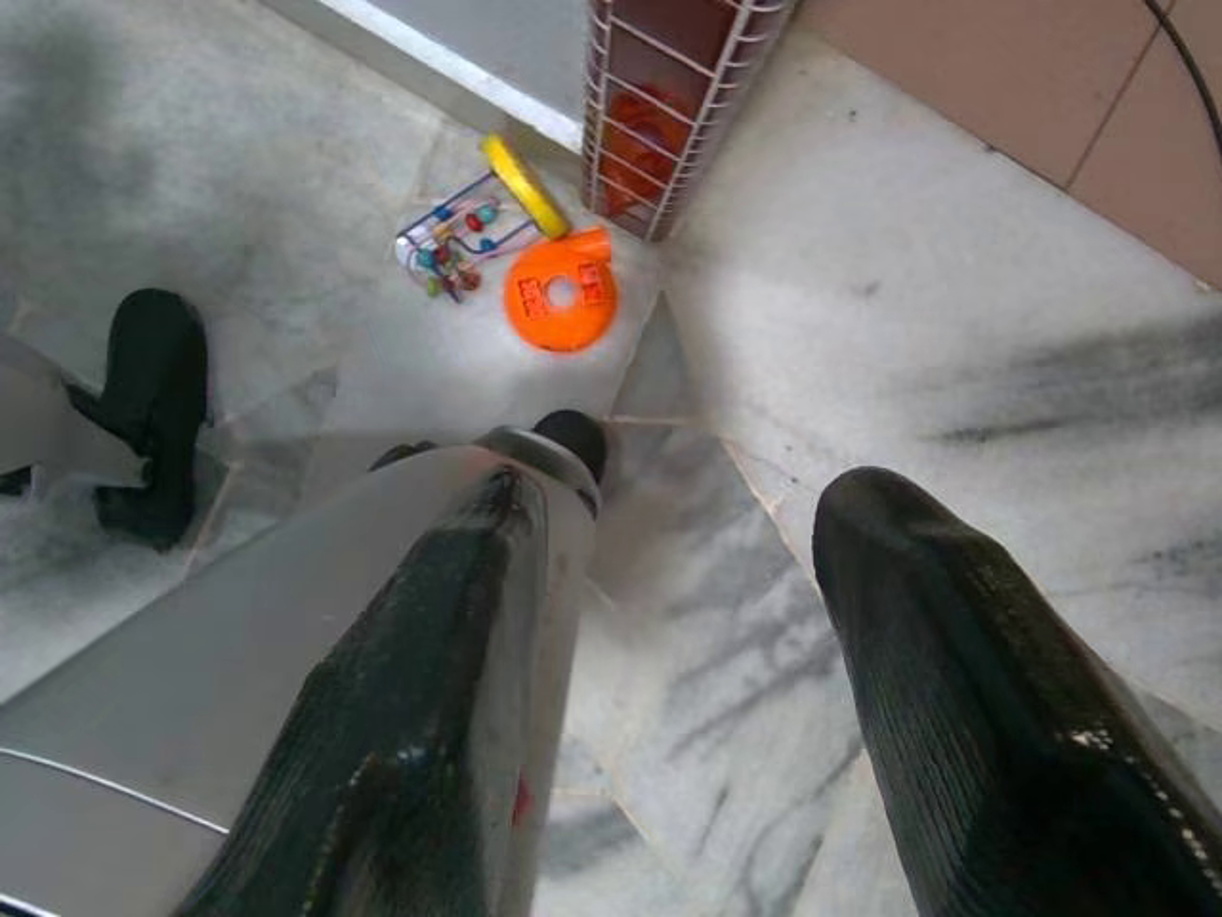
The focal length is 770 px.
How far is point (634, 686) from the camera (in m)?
0.65
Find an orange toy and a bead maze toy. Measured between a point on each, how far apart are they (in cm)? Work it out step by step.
Orange toy: pixel (562, 297), depth ~ 61.1 cm
Bead maze toy: pixel (503, 211), depth ~ 62.0 cm
Difference in the image plane ~ 8.6 cm
Depth difference = 62.0 - 61.1 = 0.9 cm
Distance = sqrt(difference in the image plane**2 + depth difference**2) = sqrt(8.6**2 + 0.9**2) = 8.6 cm
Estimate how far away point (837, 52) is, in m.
0.62
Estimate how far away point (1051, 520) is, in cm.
65.7
